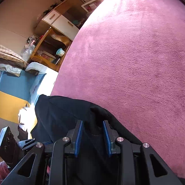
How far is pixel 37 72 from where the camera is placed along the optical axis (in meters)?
1.066

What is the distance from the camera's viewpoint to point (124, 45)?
165mm

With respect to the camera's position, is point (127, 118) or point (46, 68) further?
point (46, 68)

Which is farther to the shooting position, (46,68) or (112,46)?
(46,68)

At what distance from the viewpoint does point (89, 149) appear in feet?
0.398

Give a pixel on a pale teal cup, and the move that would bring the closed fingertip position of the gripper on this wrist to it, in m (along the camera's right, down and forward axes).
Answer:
(60, 52), offset (-0.432, -0.606, 0.929)

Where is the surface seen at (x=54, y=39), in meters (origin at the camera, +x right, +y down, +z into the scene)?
(-0.543, -0.783, 1.019)

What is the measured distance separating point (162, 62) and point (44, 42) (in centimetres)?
169.0

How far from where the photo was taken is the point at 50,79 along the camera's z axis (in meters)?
0.734

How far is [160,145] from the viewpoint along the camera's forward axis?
75 mm

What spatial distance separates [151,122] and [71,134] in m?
0.107

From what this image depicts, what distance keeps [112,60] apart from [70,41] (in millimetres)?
1293

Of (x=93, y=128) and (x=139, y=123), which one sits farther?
(x=93, y=128)

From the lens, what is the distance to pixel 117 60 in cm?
16.4

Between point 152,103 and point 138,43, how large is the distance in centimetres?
12.6

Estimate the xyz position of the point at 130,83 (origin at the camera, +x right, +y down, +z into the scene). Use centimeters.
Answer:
(6.3, -1.5, 13.5)

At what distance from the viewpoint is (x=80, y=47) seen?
0.883ft

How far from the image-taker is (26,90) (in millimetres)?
969
